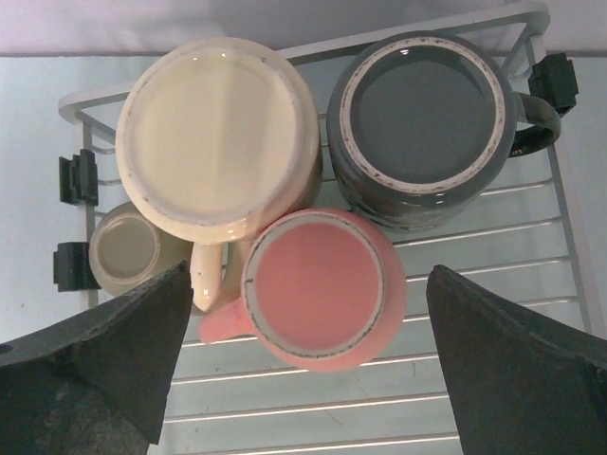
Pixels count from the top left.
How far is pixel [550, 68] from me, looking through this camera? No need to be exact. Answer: about 0.22m
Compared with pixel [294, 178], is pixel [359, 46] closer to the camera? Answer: no
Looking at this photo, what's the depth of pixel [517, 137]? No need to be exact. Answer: about 0.23m
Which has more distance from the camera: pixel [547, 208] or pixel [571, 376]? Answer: pixel [547, 208]
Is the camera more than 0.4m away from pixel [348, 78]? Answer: no
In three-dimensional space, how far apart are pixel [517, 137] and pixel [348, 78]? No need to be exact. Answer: about 0.11m
